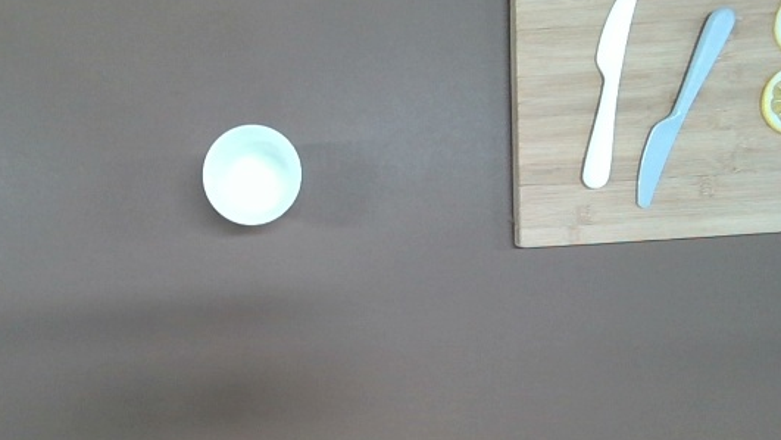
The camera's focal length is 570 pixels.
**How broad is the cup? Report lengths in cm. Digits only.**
7.7

